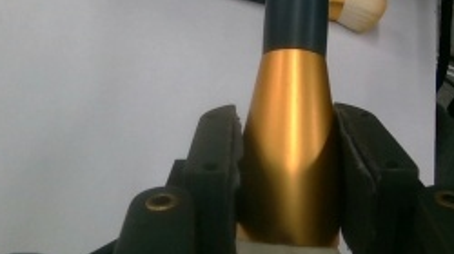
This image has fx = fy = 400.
Do you think the brush at x=355, y=8 or the gold ferrule at x=287, y=195 is closer to the camera?
The gold ferrule
